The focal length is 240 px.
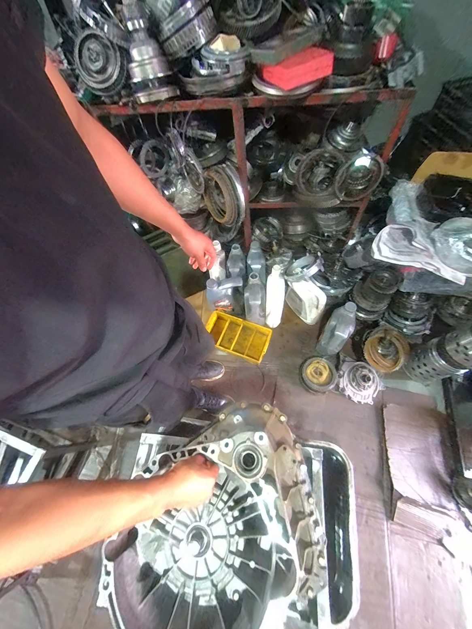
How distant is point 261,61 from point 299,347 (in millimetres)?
1177

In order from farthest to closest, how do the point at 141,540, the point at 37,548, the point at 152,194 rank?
the point at 141,540, the point at 152,194, the point at 37,548

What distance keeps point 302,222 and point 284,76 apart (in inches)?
24.26

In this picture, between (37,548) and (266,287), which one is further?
(266,287)

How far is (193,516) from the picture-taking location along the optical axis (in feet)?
1.667

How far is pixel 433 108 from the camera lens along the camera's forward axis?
1326mm

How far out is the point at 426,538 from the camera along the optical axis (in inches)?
37.95

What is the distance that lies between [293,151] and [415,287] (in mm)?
831

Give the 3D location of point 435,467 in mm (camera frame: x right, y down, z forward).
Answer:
(913, 698, 1080)

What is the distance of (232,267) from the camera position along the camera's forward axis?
4.184ft

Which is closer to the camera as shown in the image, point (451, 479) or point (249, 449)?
point (249, 449)

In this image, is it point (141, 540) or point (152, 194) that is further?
point (141, 540)

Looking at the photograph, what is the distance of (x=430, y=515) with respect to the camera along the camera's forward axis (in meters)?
0.984

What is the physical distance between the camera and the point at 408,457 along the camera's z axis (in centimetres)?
108.2

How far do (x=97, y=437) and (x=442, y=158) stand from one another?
2.119 m

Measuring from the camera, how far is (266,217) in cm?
139.9

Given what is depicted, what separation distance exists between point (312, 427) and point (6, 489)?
1128 millimetres

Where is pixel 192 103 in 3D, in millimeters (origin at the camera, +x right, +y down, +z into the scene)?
(-157, -761, 851)

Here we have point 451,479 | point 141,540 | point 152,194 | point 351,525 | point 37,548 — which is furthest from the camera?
point 451,479

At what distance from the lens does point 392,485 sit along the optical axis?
1.027 metres

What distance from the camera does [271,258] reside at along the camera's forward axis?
53.89 inches

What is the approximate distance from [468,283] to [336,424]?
836mm

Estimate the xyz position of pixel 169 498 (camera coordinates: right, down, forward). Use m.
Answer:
(-0.111, 0.307, 0.394)
